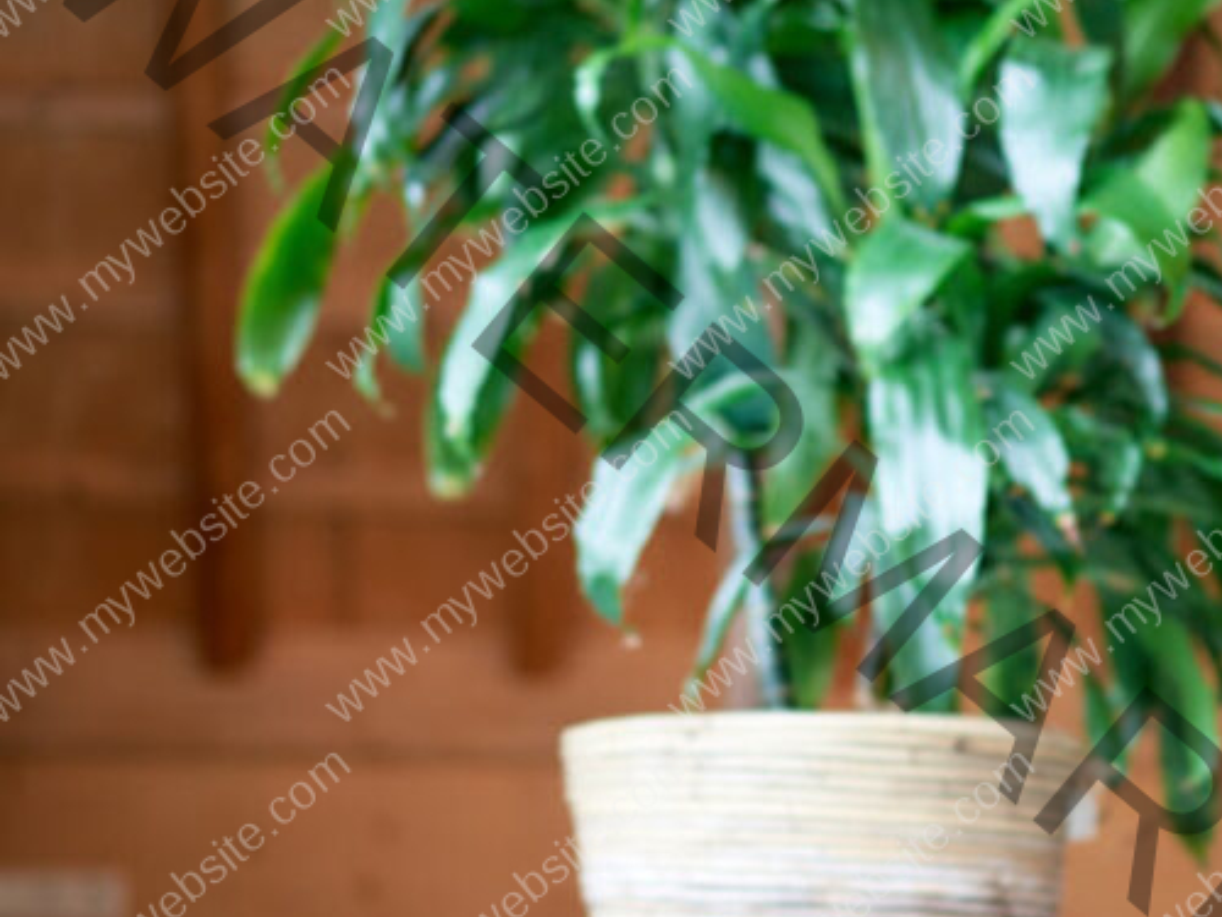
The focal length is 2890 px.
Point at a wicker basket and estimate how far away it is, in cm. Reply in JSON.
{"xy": [815, 825], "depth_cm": 247.8}
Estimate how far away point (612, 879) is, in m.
2.582
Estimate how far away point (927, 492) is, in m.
2.490
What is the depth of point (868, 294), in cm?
243.4
